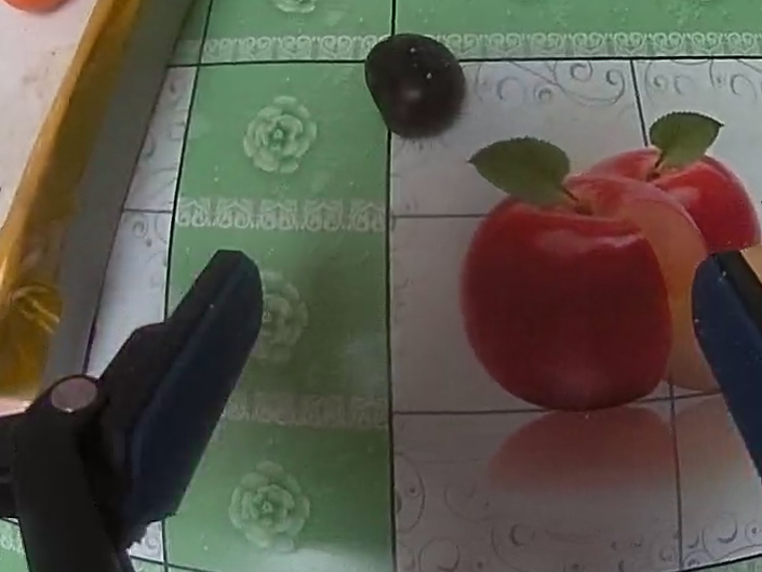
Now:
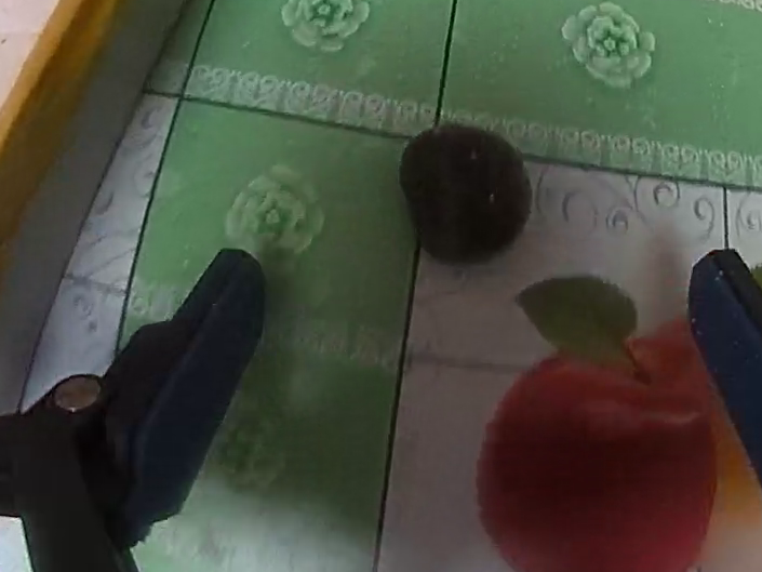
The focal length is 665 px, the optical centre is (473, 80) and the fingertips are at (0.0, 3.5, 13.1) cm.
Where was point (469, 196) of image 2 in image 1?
[420, 86]
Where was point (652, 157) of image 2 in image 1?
[565, 45]
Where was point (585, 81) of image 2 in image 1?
out of view
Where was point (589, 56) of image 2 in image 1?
out of view
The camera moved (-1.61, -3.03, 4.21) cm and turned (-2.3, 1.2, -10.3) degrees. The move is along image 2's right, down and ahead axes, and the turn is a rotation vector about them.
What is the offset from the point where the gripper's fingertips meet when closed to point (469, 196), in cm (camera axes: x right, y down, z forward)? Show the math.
Match in image 1: (420, 86)
Lens distortion: small
Without the rotation = (420, 86) rotated by (2.3, -1.2, 10.3) degrees = (408, 49)
Shift in y = 49 - 196 = -147 px
Pixels from centre = 49 - 80 = -31 px
Depth = (focal length × move down - pixels from centre × move ahead) / shift = (665 × (-3.03) - (-31) × 4.21) / (-147) = (-2014.95 - (-130.51)) / (-147) = -1884.44 / (-147) = 12.8 cm
Right of the camera = (x - centre x) × depth / focal length = (469 - 473) × 12.8 / 665 = -0.1 cm
Down from the camera = (y - centre y) × depth / focal length = (196 - 80) × 12.8 / 665 = 2.2 cm
Offset = (right, down, depth) - fingertips = (-0.1, 2.2, 12.8) - (0.0, 3.5, 13.1) = (-0.1, -1.3, -0.3) cm
Between the fingers? maybe
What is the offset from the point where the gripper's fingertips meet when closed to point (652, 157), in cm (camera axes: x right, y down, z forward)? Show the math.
Match in image 1: (565, 45)
Lens distortion: small
Without the rotation = (565, 45) rotated by (2.3, -1.2, 10.3) degrees = (558, 34)
Shift in y = 34 - 157 = -123 px
Pixels from centre = 34 - 80 = -46 px
Depth = (focal length × move down - pixels from centre × move ahead) / shift = (665 × (-3.03) - (-46) × 4.21) / (-123) = (-2014.95 - (-193.66)) / (-123) = -1821.29 / (-123) = 14.8 cm
Right of the camera = (x - centre x) × depth / focal length = (652 - 473) × 14.8 / 665 = 4.0 cm
Down from the camera = (y - centre y) × depth / focal length = (157 - 80) × 14.8 / 665 = 1.7 cm
Offset = (right, down, depth) - fingertips = (4.0, 1.7, 14.8) - (0.0, 3.5, 13.1) = (4.0, -1.8, 1.7) cm
Between the fingers? no
